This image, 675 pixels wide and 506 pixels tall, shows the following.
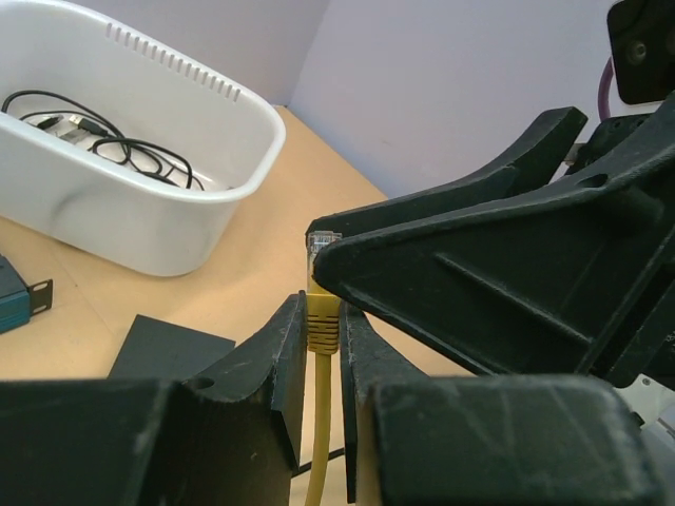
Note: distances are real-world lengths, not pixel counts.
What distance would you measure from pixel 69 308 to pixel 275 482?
1.309ft

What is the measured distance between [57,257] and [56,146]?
0.146 m

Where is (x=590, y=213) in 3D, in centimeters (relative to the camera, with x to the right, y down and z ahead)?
(6.9, -1.3, 11.3)

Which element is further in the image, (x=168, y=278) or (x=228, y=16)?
(x=228, y=16)

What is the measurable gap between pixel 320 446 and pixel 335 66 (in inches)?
33.67

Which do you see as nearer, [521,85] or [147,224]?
[147,224]

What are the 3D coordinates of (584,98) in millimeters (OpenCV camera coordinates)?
(381, -250, 637)

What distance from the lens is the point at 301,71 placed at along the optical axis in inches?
36.07

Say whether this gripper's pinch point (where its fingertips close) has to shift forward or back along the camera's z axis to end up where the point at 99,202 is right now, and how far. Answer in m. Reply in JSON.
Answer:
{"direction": "forward", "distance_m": 0.222}

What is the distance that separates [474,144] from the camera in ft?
2.474

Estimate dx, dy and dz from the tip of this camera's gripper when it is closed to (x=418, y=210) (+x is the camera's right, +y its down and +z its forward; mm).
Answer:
(35, -34, 5)

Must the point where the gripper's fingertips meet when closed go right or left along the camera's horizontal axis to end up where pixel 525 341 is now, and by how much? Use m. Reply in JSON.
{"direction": "right", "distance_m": 0.062}

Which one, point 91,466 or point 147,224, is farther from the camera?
point 147,224

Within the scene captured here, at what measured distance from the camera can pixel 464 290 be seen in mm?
119

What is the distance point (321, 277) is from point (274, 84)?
0.872 meters

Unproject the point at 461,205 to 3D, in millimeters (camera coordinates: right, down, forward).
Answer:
(46, -21, 158)

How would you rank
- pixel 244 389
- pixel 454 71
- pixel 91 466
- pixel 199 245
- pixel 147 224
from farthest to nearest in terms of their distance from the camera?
1. pixel 454 71
2. pixel 199 245
3. pixel 147 224
4. pixel 244 389
5. pixel 91 466

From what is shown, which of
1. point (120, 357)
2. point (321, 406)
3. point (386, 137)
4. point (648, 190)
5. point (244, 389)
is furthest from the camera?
point (386, 137)

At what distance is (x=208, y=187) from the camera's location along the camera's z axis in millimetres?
598

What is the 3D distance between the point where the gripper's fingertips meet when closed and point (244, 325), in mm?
341

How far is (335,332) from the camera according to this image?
14.6 cm

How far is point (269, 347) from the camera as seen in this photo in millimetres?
96

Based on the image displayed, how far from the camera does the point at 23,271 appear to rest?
395 mm

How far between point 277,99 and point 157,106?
0.400 m

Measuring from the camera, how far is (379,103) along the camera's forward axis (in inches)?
32.93

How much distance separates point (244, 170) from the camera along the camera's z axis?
577 mm

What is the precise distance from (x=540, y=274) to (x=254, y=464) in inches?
3.69
